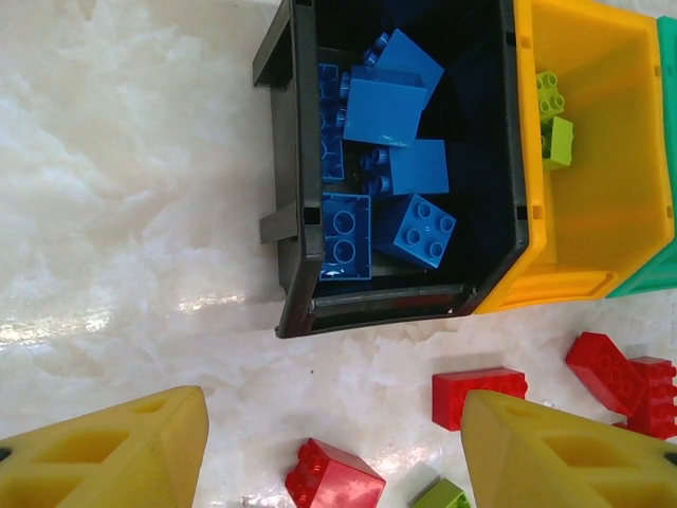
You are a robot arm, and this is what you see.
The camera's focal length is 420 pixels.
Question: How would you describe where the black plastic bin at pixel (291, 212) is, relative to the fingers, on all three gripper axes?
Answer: Left: 1.8 centimetres, up: 1.2 centimetres and forward: 9.7 centimetres.

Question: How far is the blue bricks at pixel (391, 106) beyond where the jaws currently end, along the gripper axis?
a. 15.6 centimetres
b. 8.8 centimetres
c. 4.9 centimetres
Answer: a

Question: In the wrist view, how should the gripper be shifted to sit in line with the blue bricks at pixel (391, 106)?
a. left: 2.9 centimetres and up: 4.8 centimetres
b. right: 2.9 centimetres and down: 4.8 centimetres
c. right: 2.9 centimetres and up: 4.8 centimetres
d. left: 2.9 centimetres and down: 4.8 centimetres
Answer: c

